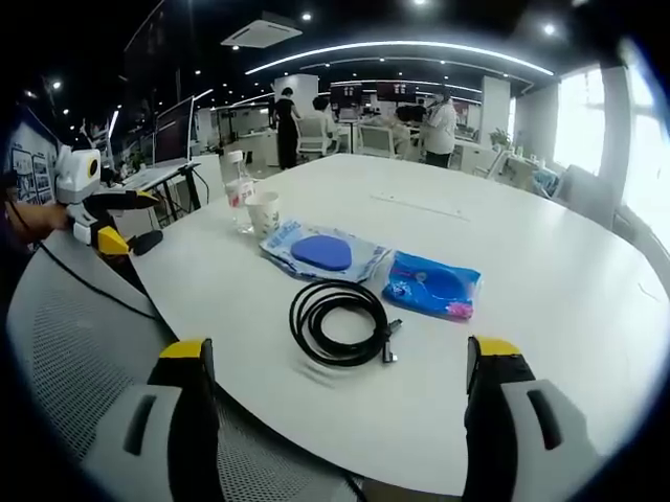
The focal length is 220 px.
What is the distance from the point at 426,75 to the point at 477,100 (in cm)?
141.8

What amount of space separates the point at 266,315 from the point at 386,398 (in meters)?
0.185

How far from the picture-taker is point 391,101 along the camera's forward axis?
2.793m

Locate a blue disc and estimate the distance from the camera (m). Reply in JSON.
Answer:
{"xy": [320, 253], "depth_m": 0.373}

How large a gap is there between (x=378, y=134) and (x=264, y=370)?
2762mm

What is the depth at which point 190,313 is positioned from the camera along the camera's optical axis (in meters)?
0.268

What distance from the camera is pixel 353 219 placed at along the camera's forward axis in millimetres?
509

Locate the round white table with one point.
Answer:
(544, 272)

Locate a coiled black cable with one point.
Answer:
(338,323)

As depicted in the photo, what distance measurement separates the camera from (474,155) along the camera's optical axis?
7.820ft

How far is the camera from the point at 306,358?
22.4cm

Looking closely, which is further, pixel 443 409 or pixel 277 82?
pixel 277 82

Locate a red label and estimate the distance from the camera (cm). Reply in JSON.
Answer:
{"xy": [240, 189], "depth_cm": 40.8}

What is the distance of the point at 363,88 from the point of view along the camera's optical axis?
2.941 m

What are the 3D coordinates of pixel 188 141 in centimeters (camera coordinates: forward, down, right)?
(56.9, -36.2, -51.6)

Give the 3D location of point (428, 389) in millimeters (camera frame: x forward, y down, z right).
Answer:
(183, 150, 94)

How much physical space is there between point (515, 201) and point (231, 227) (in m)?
0.985

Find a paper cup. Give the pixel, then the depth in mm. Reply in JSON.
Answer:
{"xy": [264, 214], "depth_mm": 406}

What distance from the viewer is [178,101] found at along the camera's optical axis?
312.3 cm

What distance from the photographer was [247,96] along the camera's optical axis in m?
4.217

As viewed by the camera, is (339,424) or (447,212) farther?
(447,212)

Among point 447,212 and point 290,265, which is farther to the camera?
point 447,212

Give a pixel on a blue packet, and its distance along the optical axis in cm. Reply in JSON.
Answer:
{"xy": [433, 286], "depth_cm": 28.8}
